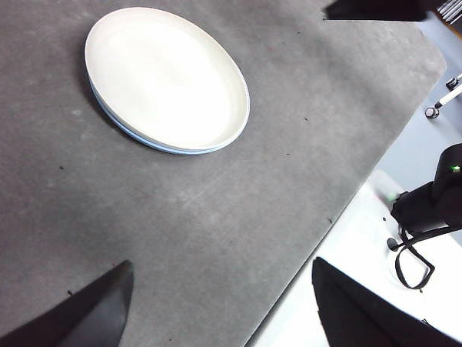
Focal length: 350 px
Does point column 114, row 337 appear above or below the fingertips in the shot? below
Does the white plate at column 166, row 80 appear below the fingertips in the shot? no
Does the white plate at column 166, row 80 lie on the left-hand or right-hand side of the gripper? left
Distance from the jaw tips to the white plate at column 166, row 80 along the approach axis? 35.9 cm
